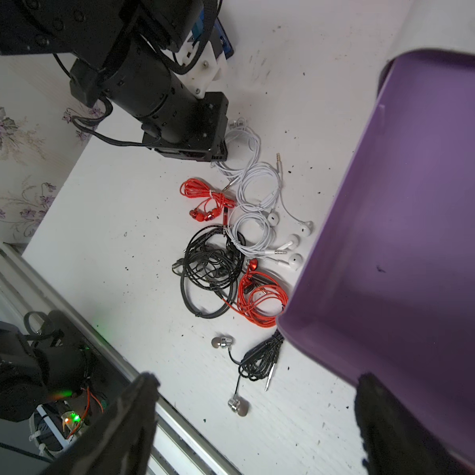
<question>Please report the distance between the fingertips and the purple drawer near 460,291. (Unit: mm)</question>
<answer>125</answer>
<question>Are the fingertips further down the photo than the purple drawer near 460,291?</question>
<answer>yes</answer>
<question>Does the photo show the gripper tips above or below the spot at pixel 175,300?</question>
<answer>below</answer>
